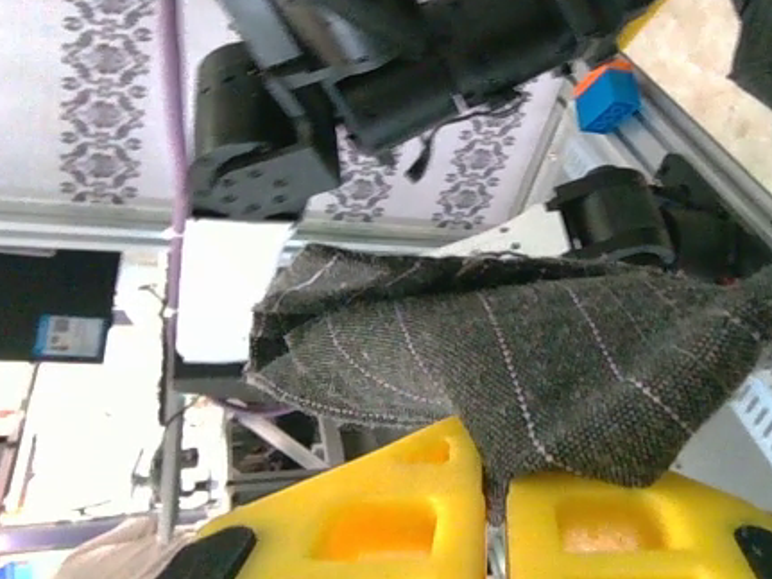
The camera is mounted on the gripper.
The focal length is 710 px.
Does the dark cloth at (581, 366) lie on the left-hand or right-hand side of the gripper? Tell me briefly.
I'd say right.
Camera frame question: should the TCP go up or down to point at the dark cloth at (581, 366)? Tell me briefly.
Looks like up.
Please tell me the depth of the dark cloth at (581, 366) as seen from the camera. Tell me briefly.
Depth: 3.3 inches.
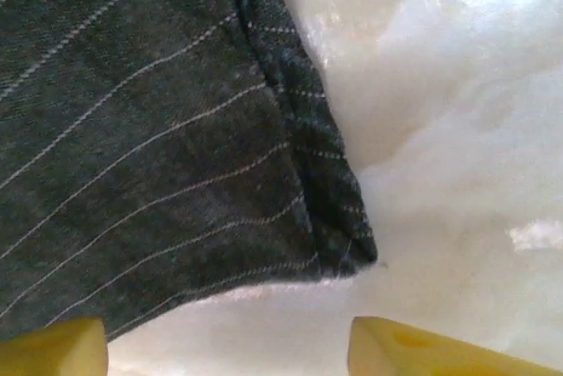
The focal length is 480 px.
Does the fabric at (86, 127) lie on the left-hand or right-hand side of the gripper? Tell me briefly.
I'd say left.
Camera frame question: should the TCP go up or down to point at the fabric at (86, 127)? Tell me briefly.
Looks like up.
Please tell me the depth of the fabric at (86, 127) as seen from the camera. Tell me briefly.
Depth: 3.4 inches.
